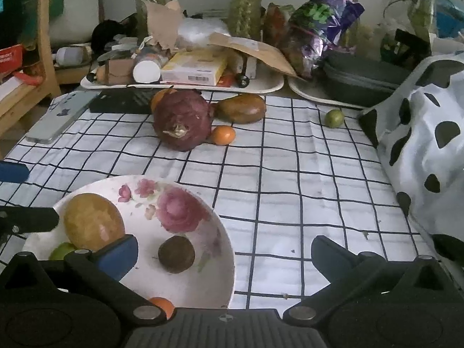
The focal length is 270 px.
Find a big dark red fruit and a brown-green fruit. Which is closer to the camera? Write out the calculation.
Big dark red fruit: pixel (182, 120), depth ≈ 30.5 cm
Brown-green fruit: pixel (241, 108), depth ≈ 37.3 cm
Compare the depths: 30.5 < 37.3
Answer: big dark red fruit
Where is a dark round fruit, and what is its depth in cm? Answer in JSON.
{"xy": [176, 254], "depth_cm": 20.8}
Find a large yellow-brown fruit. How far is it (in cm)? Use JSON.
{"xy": [93, 221], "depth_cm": 20.0}
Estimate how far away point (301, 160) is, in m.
0.332
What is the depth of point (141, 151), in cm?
34.4
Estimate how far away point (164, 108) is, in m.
0.310
